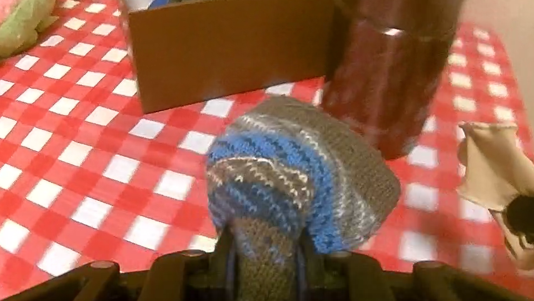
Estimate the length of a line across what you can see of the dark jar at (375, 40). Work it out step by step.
Real span: about 10.3 cm
Endpoints: (331, 29), (447, 59)
Span in pixels = sqrt((447 - 331)^2 + (59 - 29)^2) = 120 px
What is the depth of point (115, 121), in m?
0.41
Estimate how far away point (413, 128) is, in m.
0.38
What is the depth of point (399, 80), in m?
0.33
